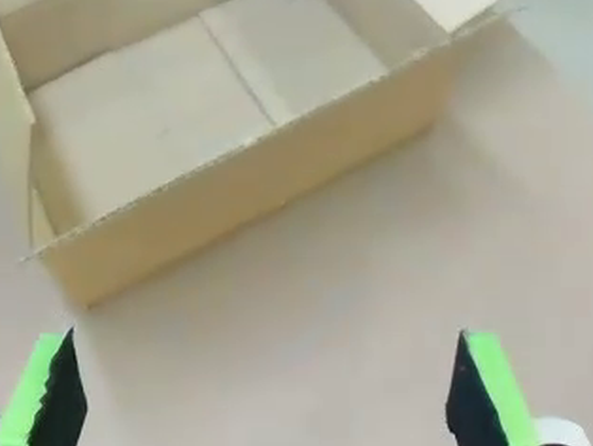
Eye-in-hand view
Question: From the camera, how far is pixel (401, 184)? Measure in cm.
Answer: It's roughly 57.3cm from the lens.

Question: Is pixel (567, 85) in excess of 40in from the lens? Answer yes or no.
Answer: No

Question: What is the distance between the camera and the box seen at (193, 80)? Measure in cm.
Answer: Somewhere near 63.7cm.

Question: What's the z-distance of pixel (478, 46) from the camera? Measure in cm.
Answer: The depth is 64.1cm.

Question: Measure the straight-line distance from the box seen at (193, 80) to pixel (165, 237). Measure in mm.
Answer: Close to 196mm.

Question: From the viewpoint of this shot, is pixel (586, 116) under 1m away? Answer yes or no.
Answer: Yes

